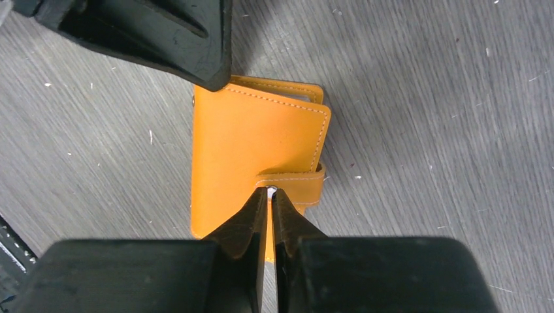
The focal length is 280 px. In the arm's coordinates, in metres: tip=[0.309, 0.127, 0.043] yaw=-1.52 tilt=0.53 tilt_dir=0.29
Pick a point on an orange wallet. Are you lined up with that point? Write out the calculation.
Orange wallet: pixel (262, 119)
Going straight down, the gripper lands at: (270, 185)
Offset right in the image: about -0.005 m
Offset up in the image: about 0.036 m
Image right, in the arm's axes = (cos(yaw), sin(yaw)) = (cos(-1.52), sin(-1.52)) = (0.051, -0.999)
Image up, in the arm's axes = (-sin(yaw), cos(yaw)) = (0.999, 0.051)
Move = offset right * image right + offset up * image up = -0.005 * (0.051, -0.999) + 0.036 * (0.999, 0.051) = (0.036, 0.007) m
Goal = tip + move = (0.309, 0.127) + (0.036, 0.007) = (0.345, 0.134) m
Distance to move = sqrt(0.036^2 + 0.007^2) = 0.037 m
Lined up (within 0.02 m)? 0.037 >= 0.02, so no
